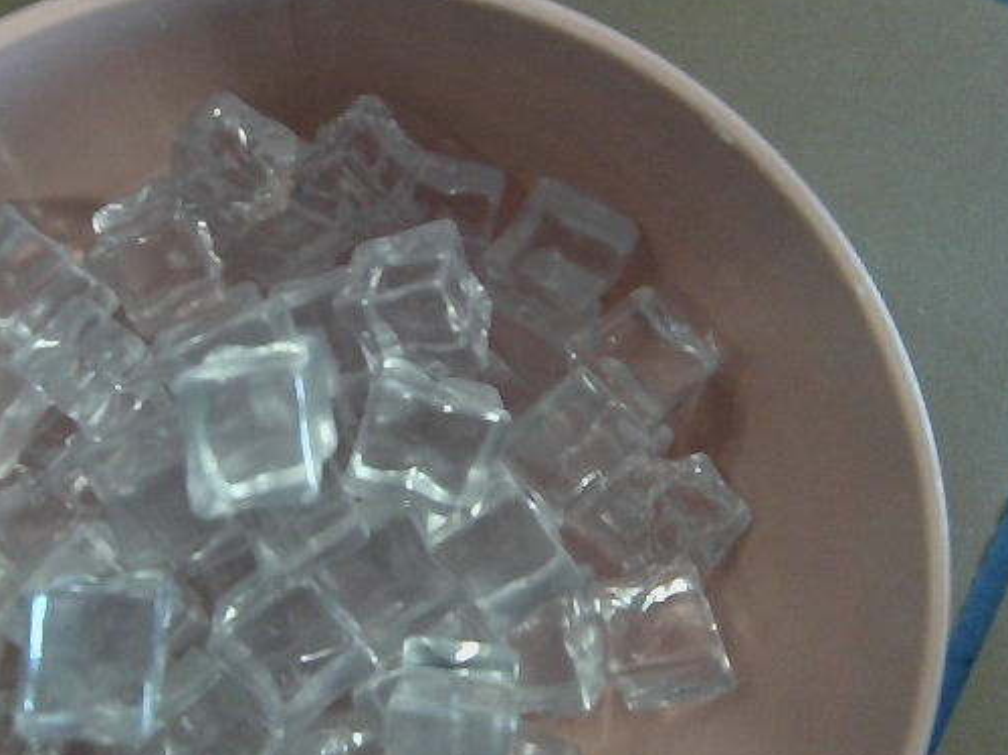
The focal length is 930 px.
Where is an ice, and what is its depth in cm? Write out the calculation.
Location: (669, 659)
Edges: (639, 577), (681, 703)
Apparent span = sqrt((681 - 639)**2 + (703 - 577)**2) = 133 px
Actual span ~ 2.8 cm
Depth = focal length * actual span / apparent span = 930 * 2.8 / 133 = 19.6 cm
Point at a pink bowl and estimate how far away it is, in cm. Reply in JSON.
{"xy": [63, 101], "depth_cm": 15.2}
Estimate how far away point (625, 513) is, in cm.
19.0
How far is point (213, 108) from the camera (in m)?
0.174
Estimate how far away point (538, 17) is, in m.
0.134
